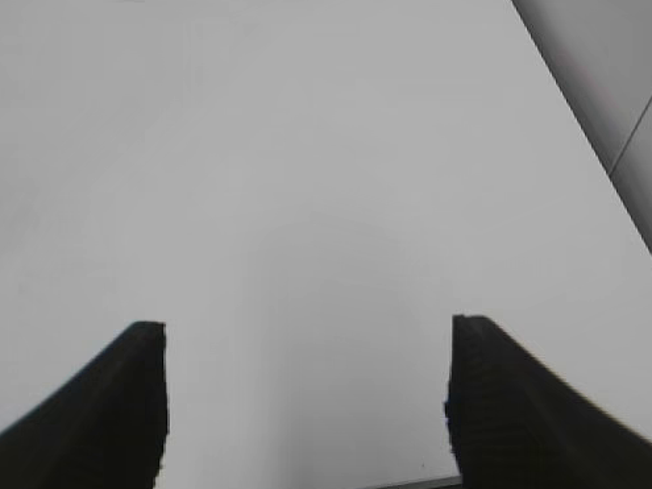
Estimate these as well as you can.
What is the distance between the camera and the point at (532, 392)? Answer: 9.0 centimetres
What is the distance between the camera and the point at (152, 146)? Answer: 46.2 centimetres
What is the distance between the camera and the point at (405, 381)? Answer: 36.3 centimetres
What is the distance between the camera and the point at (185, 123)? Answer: 47.6 centimetres
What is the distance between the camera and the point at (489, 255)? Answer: 41.1 centimetres
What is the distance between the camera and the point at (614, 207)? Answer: 43.3 centimetres
